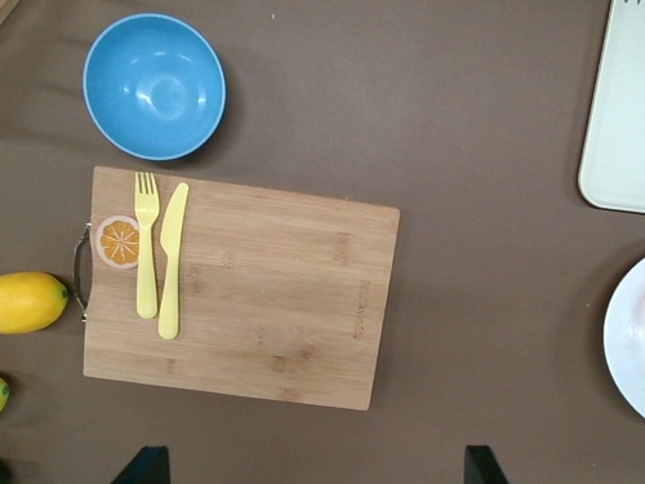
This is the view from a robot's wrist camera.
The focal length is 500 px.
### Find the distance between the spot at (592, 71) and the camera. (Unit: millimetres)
533 mm

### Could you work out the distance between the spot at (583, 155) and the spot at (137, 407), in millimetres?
586 mm

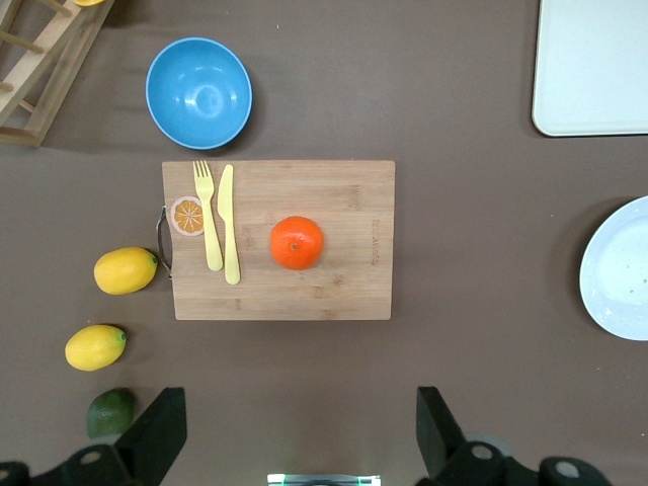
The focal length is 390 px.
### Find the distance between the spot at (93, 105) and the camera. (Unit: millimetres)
546 mm

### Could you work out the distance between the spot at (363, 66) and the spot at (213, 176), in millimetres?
259 mm

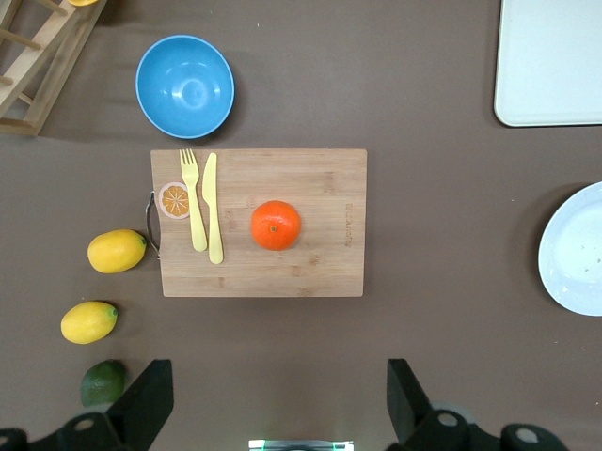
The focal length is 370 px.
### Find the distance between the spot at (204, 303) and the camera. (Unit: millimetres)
612 mm

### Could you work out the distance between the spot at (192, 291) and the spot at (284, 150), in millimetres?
273 mm

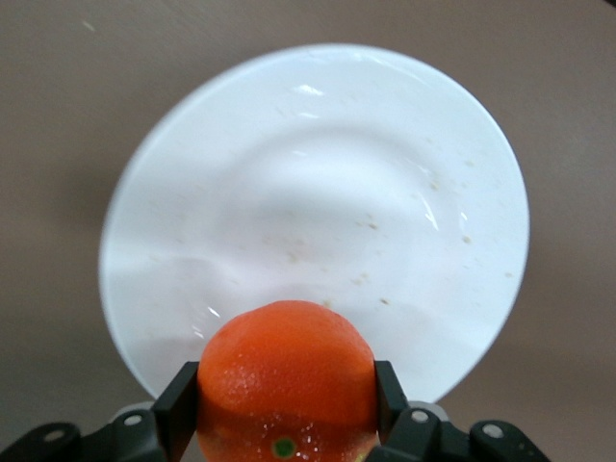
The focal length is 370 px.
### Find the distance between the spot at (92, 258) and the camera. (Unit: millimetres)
190 mm

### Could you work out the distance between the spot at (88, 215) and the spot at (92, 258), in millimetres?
23 mm

